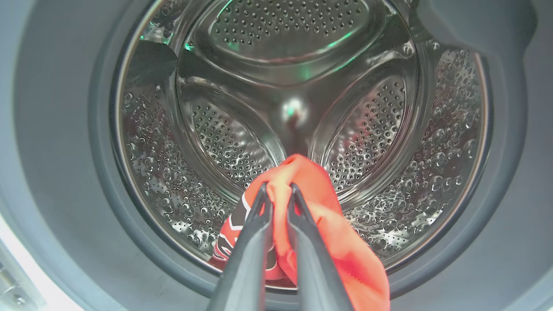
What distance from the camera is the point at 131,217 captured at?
21.4cm

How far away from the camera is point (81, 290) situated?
0.133m

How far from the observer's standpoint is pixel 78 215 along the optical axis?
147 millimetres

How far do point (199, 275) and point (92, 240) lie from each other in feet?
0.358

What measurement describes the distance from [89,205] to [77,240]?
29 mm

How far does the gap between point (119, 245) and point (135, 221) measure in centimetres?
3.8

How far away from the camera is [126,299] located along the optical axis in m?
0.159

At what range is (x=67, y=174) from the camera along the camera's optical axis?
13.7 centimetres

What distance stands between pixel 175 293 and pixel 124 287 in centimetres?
4.8

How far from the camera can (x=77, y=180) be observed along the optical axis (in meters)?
0.148

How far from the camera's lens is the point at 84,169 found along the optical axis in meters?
0.155

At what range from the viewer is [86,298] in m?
0.134

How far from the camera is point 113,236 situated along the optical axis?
181mm

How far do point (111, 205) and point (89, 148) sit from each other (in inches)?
2.25

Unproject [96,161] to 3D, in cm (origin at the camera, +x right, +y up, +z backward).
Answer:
(-15.0, 0.6, -17.2)

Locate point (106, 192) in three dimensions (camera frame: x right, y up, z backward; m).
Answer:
(-0.152, -0.021, -0.185)

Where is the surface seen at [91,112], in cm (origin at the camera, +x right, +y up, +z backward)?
(-13.5, 4.2, -15.0)
